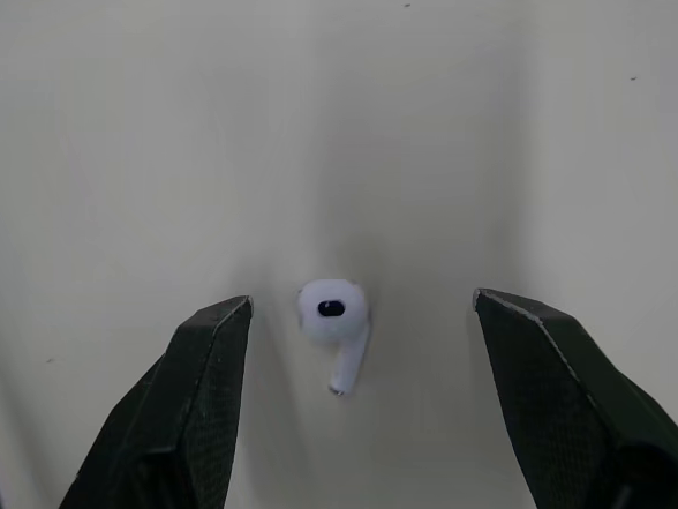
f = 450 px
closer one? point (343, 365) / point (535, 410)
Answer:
point (535, 410)
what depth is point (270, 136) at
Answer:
4in
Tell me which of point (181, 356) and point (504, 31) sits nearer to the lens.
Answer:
point (181, 356)
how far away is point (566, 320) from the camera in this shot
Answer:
3in
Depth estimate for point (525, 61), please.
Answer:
4in
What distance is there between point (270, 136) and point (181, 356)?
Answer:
2in
